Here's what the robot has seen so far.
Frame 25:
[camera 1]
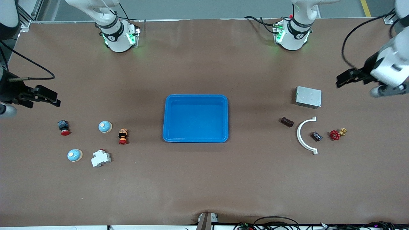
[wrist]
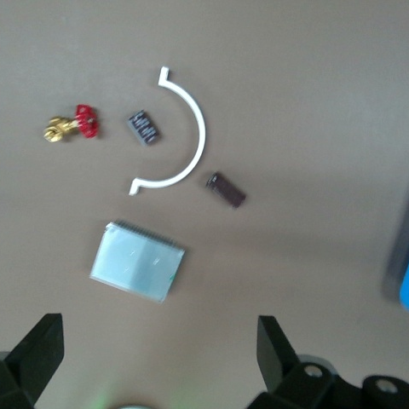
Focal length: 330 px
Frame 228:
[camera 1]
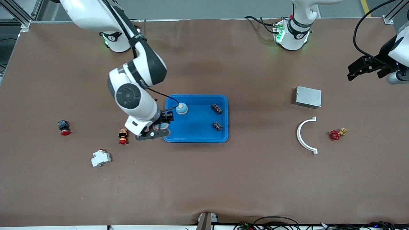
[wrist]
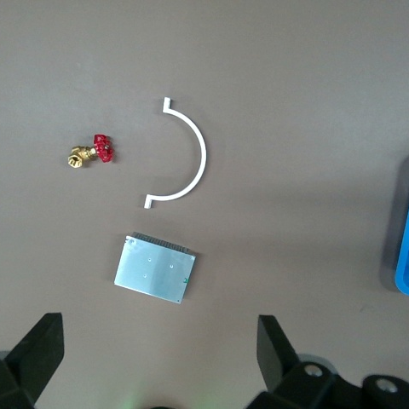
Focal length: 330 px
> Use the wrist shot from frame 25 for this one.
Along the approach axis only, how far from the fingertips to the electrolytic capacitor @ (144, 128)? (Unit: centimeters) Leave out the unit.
35.4
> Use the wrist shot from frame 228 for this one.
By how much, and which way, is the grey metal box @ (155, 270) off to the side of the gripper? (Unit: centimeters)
3.7 left
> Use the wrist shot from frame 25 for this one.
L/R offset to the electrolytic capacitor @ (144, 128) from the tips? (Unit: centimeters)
4.6 left
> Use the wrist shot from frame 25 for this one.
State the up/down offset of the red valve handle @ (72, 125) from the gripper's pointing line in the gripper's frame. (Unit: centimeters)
15.8 up
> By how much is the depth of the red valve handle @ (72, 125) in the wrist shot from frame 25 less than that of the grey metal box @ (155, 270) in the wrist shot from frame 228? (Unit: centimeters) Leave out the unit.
10.1
